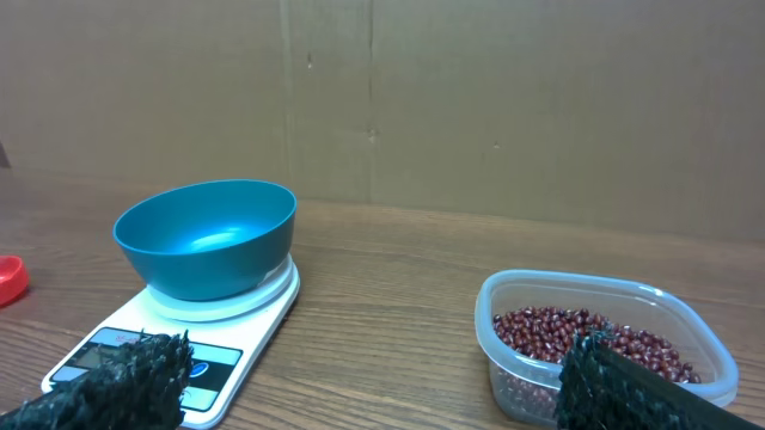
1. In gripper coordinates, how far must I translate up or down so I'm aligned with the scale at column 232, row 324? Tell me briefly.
It's 6.4 inches down.
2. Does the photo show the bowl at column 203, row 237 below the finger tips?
No.
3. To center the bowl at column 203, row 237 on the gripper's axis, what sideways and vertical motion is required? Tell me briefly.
Move 8.0 inches to the left and 5.4 inches down.
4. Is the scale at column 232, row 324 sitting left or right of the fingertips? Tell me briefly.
Easy: left.
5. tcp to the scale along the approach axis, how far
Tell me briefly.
Roughly 7.9 inches.
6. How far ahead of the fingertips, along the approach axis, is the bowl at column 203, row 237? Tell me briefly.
12.5 inches or so.
